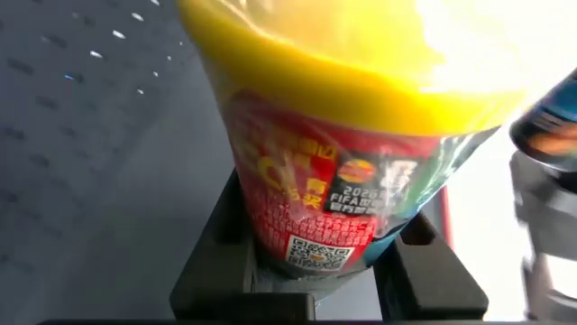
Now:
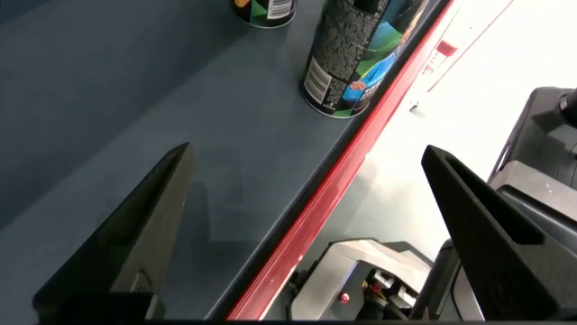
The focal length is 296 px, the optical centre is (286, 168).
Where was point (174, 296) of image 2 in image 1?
out of view
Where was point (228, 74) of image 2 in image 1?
out of view
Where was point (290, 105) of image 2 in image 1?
out of view
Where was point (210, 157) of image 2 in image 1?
out of view
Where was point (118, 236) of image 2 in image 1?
on the gripper
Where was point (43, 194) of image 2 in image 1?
out of view
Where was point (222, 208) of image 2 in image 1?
out of view
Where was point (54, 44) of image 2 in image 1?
out of view
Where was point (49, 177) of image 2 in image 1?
out of view
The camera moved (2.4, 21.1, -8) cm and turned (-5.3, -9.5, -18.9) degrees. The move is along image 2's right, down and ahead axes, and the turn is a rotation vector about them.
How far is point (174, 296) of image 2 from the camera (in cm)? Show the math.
Same point in image 1: out of view, so can't triangulate
Depth ~ 18.2 cm
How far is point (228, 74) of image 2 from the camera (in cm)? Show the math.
Same point in image 1: out of view, so can't triangulate
Depth ~ 26.2 cm
